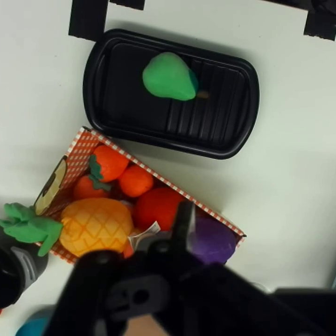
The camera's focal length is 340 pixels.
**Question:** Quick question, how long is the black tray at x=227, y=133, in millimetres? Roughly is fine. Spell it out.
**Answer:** Two hundred fifty-nine millimetres.

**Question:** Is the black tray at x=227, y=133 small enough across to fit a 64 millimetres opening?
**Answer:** No.

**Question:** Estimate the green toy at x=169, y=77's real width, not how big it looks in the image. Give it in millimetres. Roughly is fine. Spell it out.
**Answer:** Seventy-seven millimetres.

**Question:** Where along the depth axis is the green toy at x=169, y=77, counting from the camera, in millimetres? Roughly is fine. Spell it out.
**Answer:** Four hundred seventy-three millimetres.

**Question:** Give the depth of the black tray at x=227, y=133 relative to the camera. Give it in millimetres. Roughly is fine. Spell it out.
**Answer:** Five hundred thirty-six millimetres.

